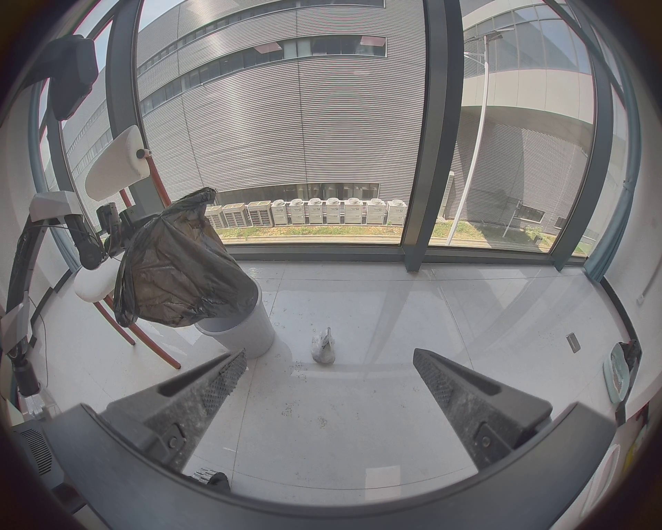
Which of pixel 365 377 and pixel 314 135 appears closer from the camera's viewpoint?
pixel 365 377

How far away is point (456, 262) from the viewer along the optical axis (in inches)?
36.51

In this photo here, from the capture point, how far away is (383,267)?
92.3cm

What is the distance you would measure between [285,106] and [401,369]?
1086 mm

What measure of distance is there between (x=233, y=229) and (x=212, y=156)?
42.2 centimetres

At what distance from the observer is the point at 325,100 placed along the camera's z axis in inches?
21.87

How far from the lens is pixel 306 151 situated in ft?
2.292

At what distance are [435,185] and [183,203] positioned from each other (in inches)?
31.60

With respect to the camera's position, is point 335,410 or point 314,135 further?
point 314,135

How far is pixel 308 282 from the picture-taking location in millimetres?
855

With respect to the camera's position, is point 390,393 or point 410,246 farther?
point 410,246

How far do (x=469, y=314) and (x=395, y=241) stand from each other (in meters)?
0.532

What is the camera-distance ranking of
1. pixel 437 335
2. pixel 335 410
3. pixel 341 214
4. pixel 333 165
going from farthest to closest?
pixel 341 214 > pixel 333 165 > pixel 437 335 > pixel 335 410

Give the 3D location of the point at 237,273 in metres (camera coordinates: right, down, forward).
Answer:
(-0.236, 0.020, 0.419)

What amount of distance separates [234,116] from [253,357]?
0.980m

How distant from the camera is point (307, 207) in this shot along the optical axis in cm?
87.2

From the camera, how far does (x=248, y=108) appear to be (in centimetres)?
56.5

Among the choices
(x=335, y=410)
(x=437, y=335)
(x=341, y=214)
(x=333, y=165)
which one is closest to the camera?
(x=335, y=410)

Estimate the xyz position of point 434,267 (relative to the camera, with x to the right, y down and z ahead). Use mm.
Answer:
(575, 10, 911)

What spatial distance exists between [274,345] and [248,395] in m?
0.198

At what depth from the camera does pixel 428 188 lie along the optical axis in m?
0.627

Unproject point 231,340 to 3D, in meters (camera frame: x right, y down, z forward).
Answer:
(-0.287, 0.217, 0.453)

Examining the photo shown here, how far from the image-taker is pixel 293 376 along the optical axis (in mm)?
529
